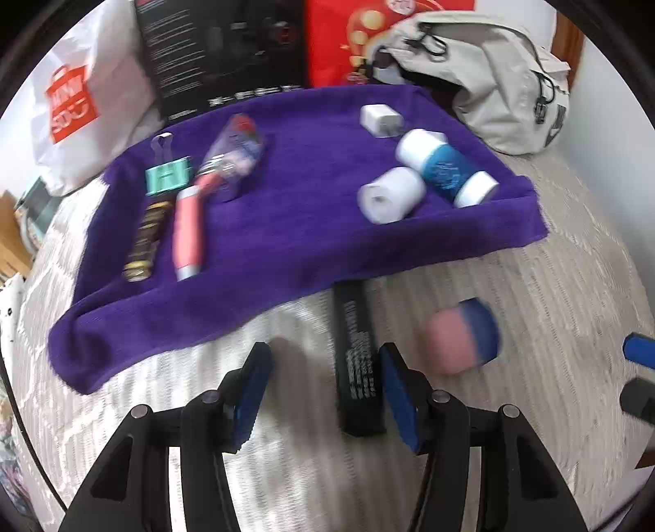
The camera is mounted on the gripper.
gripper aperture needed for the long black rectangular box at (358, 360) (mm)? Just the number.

20

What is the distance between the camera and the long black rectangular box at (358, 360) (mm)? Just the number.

107

